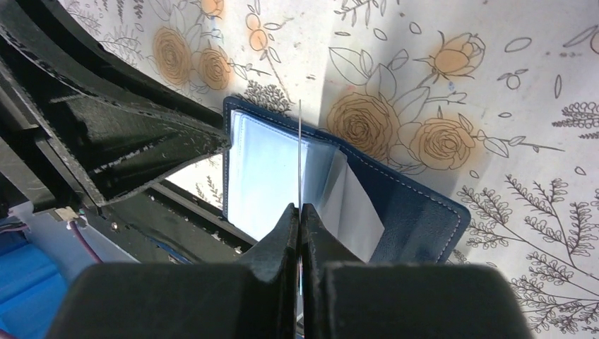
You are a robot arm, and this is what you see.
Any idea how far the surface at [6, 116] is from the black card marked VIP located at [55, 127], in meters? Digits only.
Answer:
not in the image
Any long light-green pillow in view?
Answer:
nope
